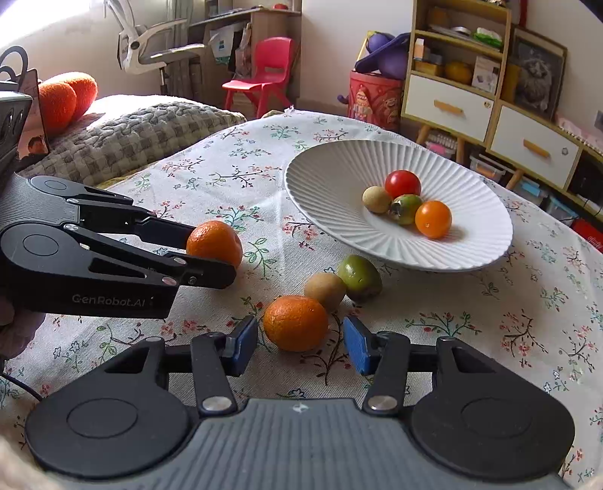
How far away from the viewer does the surface at 130,87 sit? Answer: Approx. 1.381 metres
From the camera, how far is the green fruit at 359,278? Answer: Approx. 0.175 metres
how far away is the tan fruit at 325,290 from the camera in this shot Answer: Approx. 0.167 metres
depth of the surface at 537,262 Answer: Approx. 0.223 metres
Depth reading at the surface at 221,295? Answer: Approx. 0.187 metres
what is distance of the surface at 339,149 to the camera Answer: Approx. 0.287 metres
